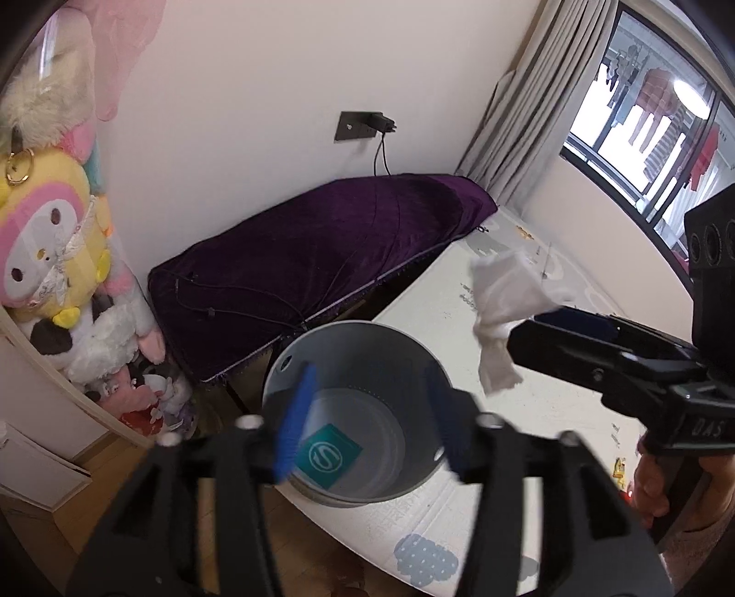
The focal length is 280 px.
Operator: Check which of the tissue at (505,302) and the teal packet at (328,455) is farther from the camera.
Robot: The teal packet
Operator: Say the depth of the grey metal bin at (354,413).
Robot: About 51.8 cm
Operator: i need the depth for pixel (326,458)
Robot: About 45.8 cm
